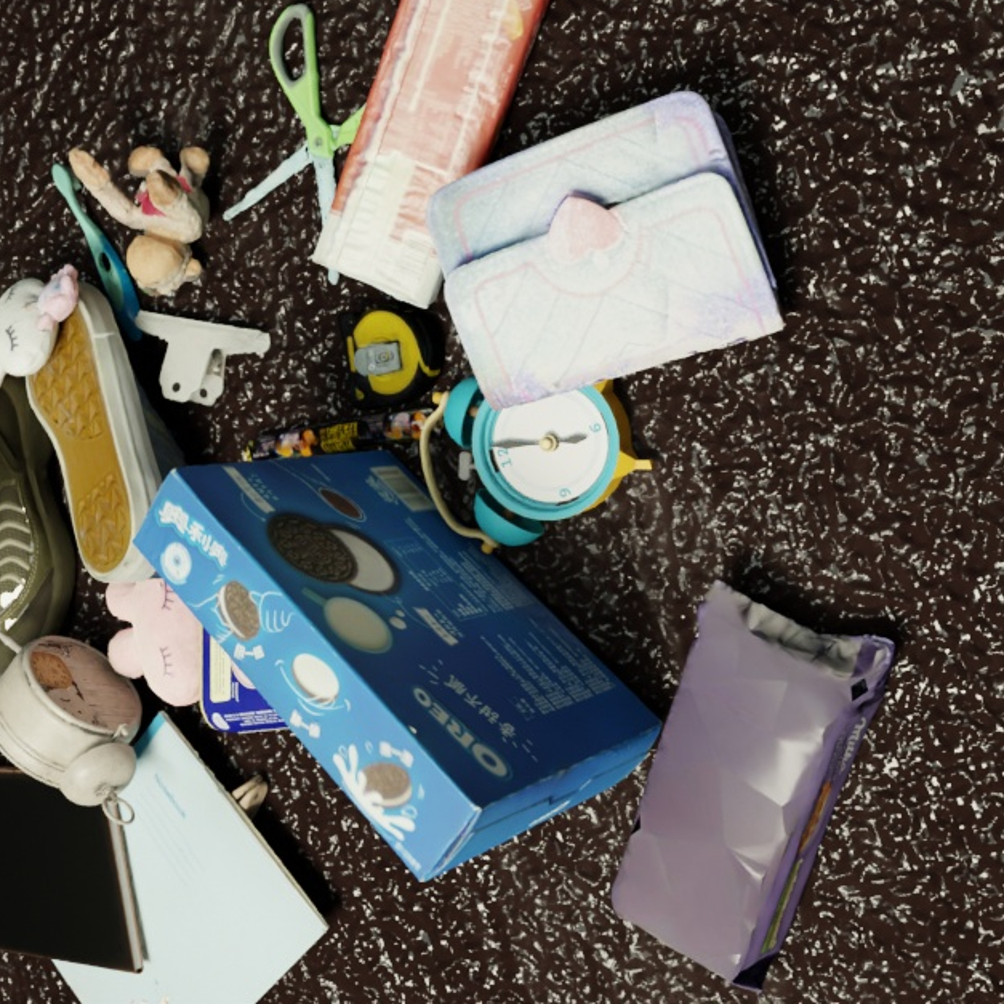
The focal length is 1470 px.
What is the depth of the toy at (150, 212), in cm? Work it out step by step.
Opposite edges: (150, 145), (150, 296)
Actual size ≈ 9.6 cm
Size in the image = 296 − 145 = 151 px
Distance = focal length × actual size / size in the image = 1470 × 9.6 / 151 = 93.5 cm
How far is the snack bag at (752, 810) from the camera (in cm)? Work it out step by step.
Opposite edges: (804, 625), (693, 961)
Actual size ≈ 18.4 cm
Size in the image = √((804 − 693)² + (961 − 625)²) = 354 px
Distance = focal length × actual size / size in the image = 1470 × 18.4 / 354 = 76.4 cm
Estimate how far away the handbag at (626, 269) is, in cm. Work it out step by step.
Opposite edges: (444, 298), (749, 203)
Actual size ≈ 16.5 cm
Size in the image = √((749 − 444)² + (298 − 203)²) = 319 px
Distance = focal length × actual size / size in the image = 1470 × 16.5 / 319 = 76.0 cm
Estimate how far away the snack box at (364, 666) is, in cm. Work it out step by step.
Opposite edges: (187, 466), (510, 839)
Actual size ≈ 26.1 cm
Size in the image = √((510 − 187)² + (839 − 466)²) = 493 px
Distance = focal length × actual size / size in the image = 1470 × 26.1 / 493 = 77.8 cm
